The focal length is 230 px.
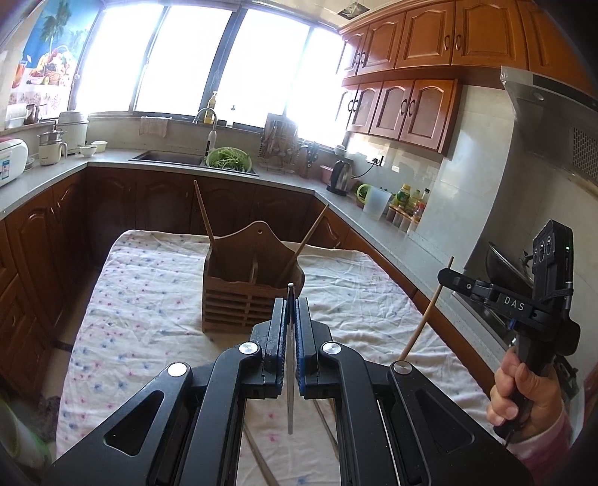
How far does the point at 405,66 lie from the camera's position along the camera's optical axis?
83.9 centimetres

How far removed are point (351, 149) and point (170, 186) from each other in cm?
163.6

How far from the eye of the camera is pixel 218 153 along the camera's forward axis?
142.4 centimetres

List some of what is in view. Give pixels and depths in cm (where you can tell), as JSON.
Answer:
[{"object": "wooden utensil holder", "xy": [246, 295], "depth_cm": 32.9}, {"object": "pan", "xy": [504, 269]}, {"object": "grey counter", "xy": [392, 232]}, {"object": "dotted cloth", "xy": [149, 299], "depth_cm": 37.0}, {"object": "green colander", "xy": [229, 159], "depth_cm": 141.9}, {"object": "thin metal utensil", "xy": [289, 374]}]

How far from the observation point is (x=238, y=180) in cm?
124.2

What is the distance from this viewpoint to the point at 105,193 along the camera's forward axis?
1.011m

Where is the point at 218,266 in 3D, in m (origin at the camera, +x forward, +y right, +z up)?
(0.354, -0.109, -0.034)

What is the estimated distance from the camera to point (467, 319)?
489 mm

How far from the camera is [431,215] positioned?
95.0 centimetres

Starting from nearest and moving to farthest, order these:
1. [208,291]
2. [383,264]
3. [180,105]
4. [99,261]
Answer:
[208,291] < [383,264] < [99,261] < [180,105]

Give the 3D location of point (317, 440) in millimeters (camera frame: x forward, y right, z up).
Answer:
(228, 40, -264)

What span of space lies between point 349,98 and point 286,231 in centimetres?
121.0

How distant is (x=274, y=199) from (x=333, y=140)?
3.563ft

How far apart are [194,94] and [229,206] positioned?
111.8 centimetres

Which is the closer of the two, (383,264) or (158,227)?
(383,264)

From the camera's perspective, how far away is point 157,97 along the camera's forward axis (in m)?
1.397

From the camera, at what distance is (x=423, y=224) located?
0.997 metres

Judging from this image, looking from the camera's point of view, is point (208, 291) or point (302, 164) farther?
point (302, 164)
